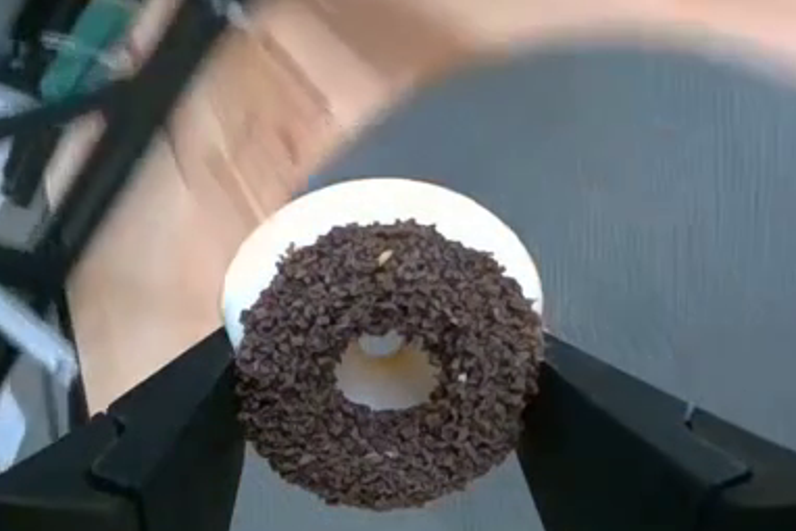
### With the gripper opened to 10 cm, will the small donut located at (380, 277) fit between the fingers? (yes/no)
Yes

